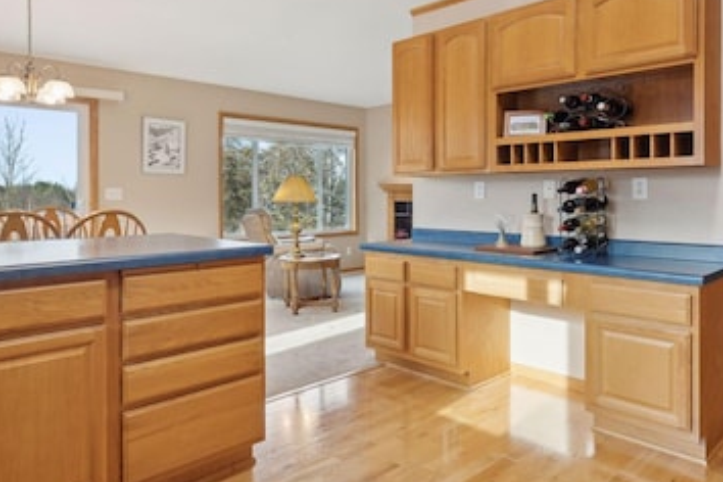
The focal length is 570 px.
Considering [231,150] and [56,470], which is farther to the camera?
[231,150]

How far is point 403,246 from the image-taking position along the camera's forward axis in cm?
361

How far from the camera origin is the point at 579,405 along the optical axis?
3.20m

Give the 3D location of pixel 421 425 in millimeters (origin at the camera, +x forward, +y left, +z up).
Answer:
(2899, -289, -881)

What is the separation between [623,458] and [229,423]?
168cm

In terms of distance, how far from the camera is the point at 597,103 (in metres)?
2.98

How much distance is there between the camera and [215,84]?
20.8 feet

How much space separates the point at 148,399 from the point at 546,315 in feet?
7.65

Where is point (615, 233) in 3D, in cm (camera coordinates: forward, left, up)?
(315, -139, 6)

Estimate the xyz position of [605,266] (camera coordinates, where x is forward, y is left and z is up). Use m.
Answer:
(2.63, -1.10, -0.10)

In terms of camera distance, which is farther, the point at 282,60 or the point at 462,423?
the point at 282,60

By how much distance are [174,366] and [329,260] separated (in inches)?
132

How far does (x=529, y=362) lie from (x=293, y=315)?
2325 mm

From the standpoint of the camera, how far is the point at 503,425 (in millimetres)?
2917

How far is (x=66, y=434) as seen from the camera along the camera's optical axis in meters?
1.87

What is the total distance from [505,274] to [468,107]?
106 centimetres

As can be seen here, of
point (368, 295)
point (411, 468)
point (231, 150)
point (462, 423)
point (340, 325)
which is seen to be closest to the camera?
point (411, 468)

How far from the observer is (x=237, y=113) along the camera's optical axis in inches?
262

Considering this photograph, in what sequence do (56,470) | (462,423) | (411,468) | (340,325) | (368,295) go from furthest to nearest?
1. (340,325)
2. (368,295)
3. (462,423)
4. (411,468)
5. (56,470)

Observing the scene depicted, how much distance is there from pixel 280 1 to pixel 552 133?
93.5 inches

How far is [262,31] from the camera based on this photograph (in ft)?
15.9

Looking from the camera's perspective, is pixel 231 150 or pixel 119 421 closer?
pixel 119 421

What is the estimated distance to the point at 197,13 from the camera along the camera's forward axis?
4301 mm
